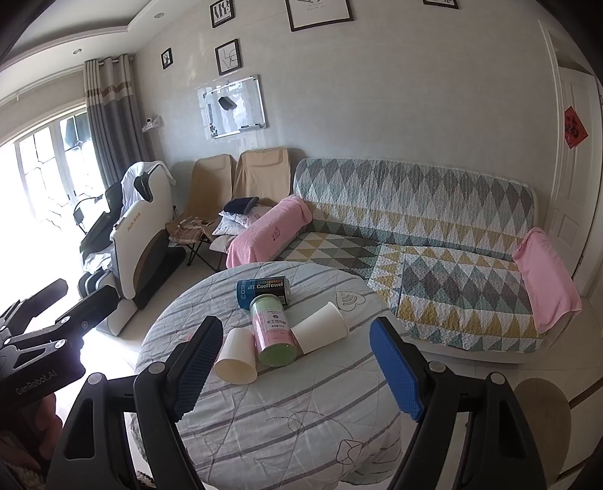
Between the surface at <174, 203> and the surface at <187, 434>, the greater distance from the camera belongs to the surface at <174, 203>.
From the viewpoint of this photo, the surface at <317, 78> is 4.2 feet away.
The depth of the surface at <177, 223> is 6.5 feet.
The surface at <435, 132> has a depth from the camera of 3.8 feet.
The distance from the camera to the surface at <145, 191> is 5.4 feet.
Looking through the camera, the surface at <222, 90> is about 5.2 feet away.
As the crow flies, the surface at <187, 434> to the surface at <177, 223> is 6.7 feet.
Taking depth into account, the surface at <435, 132> and the surface at <222, 90> are 5.3 feet apart.
